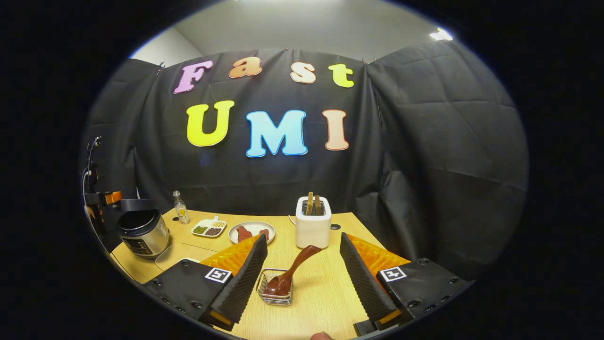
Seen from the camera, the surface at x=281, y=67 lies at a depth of 33.2 inches.
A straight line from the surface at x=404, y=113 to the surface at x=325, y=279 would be 40.7 inches long.
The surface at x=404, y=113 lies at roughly 28.2 inches from the camera.
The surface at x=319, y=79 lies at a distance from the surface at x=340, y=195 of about 38.5 inches.
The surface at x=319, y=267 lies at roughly 15.1 inches from the camera.
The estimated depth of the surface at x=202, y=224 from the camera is 23.4 inches.
